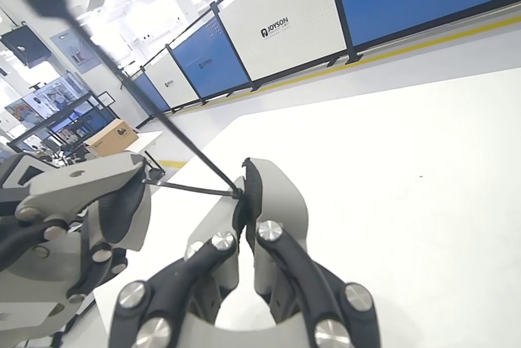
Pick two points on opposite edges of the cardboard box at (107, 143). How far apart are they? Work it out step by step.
True size ~ 24.9 cm
Opposite edges: (95, 152), (129, 127)
Size in the image = sqrt((129 - 95)**2 + (152 - 127)**2) = 42 px
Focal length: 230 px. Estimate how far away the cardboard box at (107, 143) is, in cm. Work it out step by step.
Depth = focal length * true size / size in the image = 230 * 24.9 / 42 = 136.4 cm
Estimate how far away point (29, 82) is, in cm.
326.3
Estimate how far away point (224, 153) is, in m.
0.56
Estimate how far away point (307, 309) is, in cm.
6.3
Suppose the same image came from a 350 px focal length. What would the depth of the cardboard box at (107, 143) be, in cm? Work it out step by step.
Depth = focal length * true size / size in the image = 350 * 24.9 / 42 = 207.5 cm
